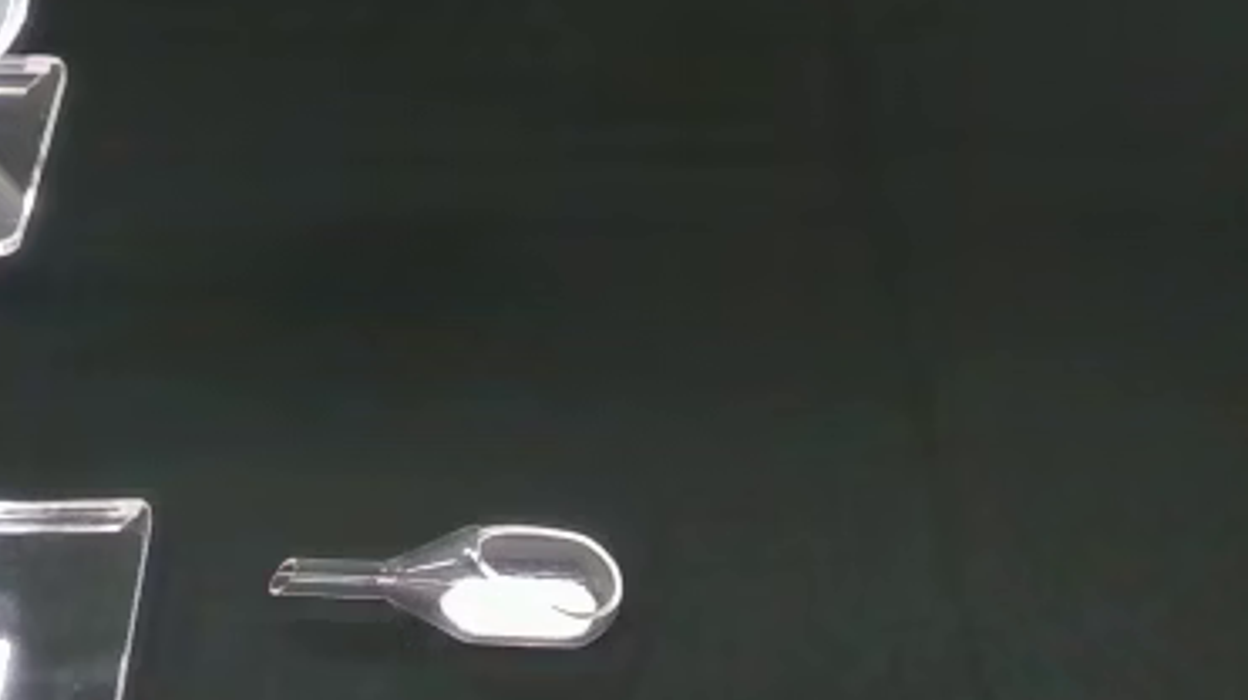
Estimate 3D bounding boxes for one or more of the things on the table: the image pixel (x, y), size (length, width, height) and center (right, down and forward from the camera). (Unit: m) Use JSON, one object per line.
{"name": "clear plastic scoop", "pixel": [533, 587], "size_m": [0.105, 0.028, 0.022], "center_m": [-0.053, 0.072, 0.624]}

